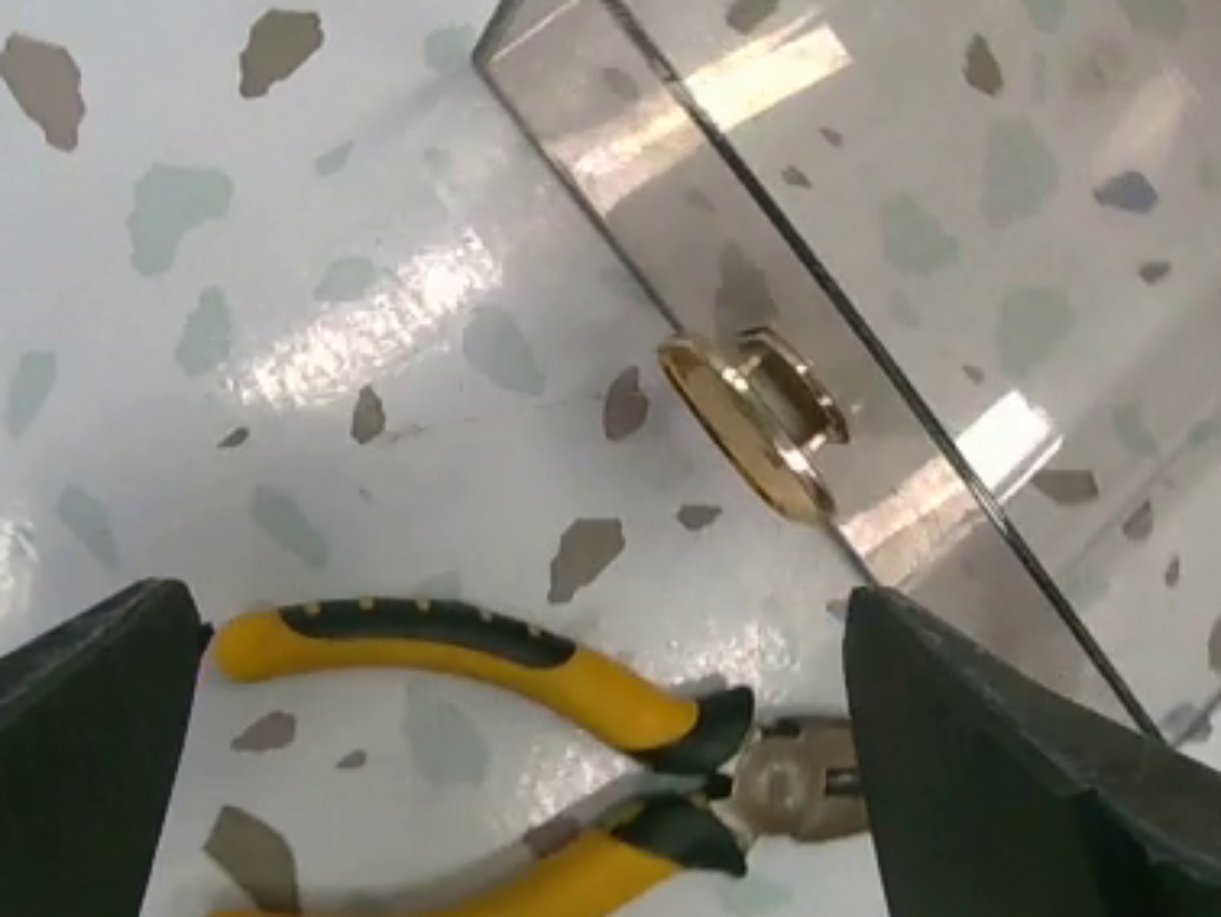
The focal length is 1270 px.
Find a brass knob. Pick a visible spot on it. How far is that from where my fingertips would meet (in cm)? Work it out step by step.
Where the fingertips would meet: pixel (517, 611), depth: about 14.8 cm
Brass knob: pixel (756, 400), depth: about 20.7 cm
Ahead = object depth - fingertip depth = 20.7 - 14.8 = 5.9 cm
Right of the fingertips: about 3.6 cm
Down from the fingertips: about -2.5 cm
Total distance = sqrt(ahead^2 + right^2 + down^2) = sqrt(5.9^2 + 3.6^2 + (-2.5)^2) = 7.3 cm
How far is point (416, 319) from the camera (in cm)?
23.0
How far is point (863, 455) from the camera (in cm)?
21.0
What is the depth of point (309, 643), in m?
0.209
